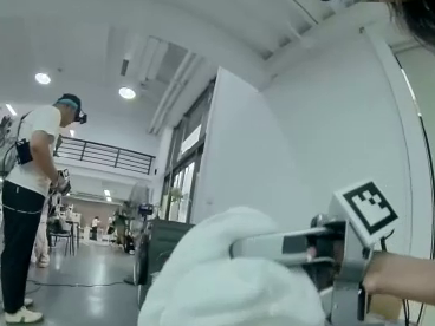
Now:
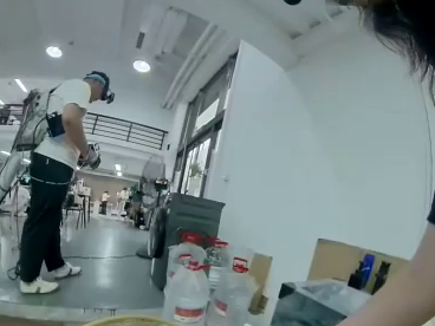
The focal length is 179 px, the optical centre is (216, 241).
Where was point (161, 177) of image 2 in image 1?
[146, 202]
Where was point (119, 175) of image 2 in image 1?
[109, 200]
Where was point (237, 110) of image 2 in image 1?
[217, 133]
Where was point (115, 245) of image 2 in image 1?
[105, 271]
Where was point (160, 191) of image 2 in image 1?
[145, 217]
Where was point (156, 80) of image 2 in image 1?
[142, 107]
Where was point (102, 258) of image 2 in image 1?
[90, 285]
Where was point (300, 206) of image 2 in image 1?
[281, 224]
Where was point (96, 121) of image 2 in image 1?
[84, 147]
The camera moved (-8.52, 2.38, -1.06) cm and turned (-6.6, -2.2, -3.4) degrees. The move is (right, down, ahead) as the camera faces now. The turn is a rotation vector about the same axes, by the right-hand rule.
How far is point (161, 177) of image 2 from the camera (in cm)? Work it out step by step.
In image 1: (146, 202)
Lens distortion: small
Corrected for the turn = (146, 202) rotated by (6.6, 2.2, 3.4) degrees = (155, 176)
Shift in x = 155 - 161 = -6 px, too small to triangulate
Depth by eye ≈ 235.9 cm
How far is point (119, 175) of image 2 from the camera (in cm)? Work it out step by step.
In image 1: (109, 200)
Lens distortion: too large to triangulate
Depth by eye ≈ 547.2 cm
